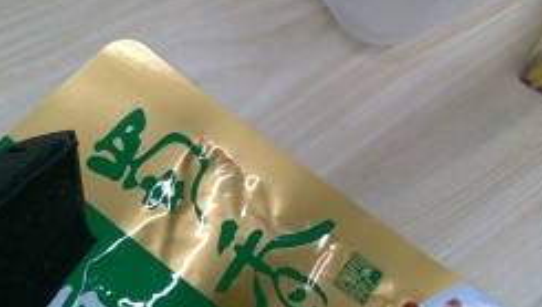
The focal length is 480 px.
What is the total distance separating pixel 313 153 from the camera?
7.28 inches

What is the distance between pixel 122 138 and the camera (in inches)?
6.92

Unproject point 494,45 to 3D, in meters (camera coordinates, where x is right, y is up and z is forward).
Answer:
(0.099, 0.048, 0.209)

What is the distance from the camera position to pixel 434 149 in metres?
0.19

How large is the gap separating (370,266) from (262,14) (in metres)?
0.11

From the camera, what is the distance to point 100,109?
6.99 inches

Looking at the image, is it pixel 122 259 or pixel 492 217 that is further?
pixel 492 217

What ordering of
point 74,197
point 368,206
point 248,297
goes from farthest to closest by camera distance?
point 368,206 → point 248,297 → point 74,197

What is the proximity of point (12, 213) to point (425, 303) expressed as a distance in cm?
13.9

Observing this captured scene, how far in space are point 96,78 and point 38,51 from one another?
0.03 m

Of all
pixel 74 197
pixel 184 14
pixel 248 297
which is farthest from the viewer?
pixel 184 14

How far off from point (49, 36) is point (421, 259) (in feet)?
0.55

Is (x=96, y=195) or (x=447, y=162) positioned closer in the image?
(x=96, y=195)

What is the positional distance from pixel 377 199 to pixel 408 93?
0.05m

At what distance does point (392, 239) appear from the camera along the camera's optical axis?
0.17 metres

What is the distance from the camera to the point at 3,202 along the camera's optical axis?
69 mm

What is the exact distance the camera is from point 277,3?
206 mm

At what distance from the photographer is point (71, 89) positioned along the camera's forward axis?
178mm

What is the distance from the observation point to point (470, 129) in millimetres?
194

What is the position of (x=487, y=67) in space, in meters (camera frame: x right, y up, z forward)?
(0.094, 0.037, 0.205)

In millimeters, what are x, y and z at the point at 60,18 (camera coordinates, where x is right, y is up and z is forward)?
(-85, 55, 195)
